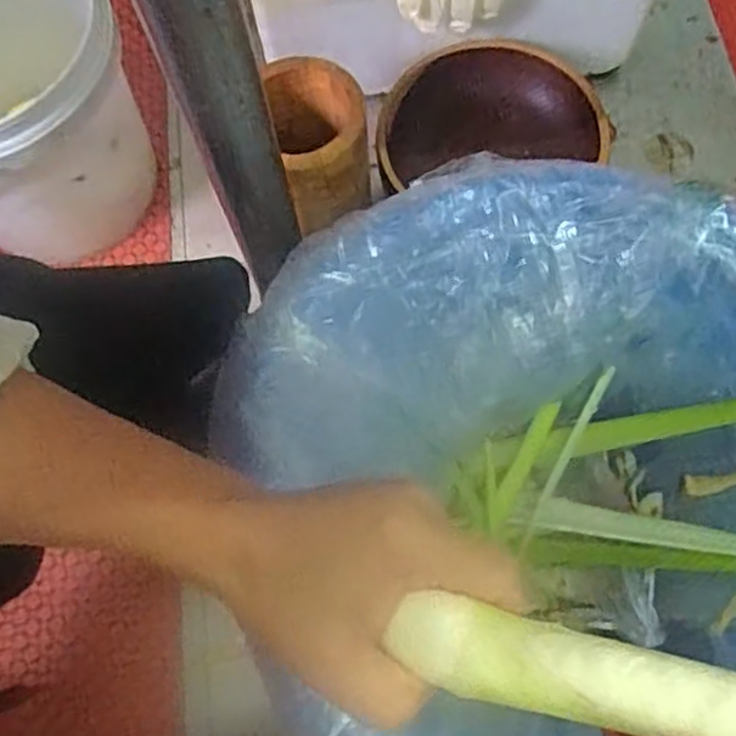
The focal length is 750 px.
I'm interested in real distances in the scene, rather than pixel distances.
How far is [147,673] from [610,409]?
0.49 metres

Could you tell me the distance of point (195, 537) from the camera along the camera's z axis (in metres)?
0.27

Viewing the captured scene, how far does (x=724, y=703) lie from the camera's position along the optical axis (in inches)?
8.08

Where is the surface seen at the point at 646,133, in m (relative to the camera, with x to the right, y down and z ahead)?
(0.251, -0.211, 0.665)

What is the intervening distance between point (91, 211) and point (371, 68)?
1.143 feet

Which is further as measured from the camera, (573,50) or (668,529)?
(573,50)

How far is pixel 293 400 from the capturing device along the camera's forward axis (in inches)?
16.68

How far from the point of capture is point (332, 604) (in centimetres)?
26.0

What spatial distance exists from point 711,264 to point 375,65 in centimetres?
35.4

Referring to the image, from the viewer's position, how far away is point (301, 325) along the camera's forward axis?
17.27 inches

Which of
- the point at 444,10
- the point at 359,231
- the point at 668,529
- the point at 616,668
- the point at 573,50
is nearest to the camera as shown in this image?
the point at 616,668

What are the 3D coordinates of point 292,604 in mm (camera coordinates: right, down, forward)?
(-26, 82, 263)

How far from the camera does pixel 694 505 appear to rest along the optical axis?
0.52 meters

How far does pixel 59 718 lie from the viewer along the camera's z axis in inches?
27.71

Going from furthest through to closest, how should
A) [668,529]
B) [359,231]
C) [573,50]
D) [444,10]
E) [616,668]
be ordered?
1. [573,50]
2. [444,10]
3. [668,529]
4. [359,231]
5. [616,668]

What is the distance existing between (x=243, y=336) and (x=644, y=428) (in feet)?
0.97

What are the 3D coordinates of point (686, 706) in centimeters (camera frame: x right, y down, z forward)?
(9.0, 9.5, 21.0)

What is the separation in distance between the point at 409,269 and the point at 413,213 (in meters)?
0.04

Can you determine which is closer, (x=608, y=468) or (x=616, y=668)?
(x=616, y=668)

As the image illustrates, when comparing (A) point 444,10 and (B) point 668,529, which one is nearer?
(B) point 668,529

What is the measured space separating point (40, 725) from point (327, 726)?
0.47 m

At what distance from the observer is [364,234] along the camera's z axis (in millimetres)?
450

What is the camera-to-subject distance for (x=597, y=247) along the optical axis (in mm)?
442
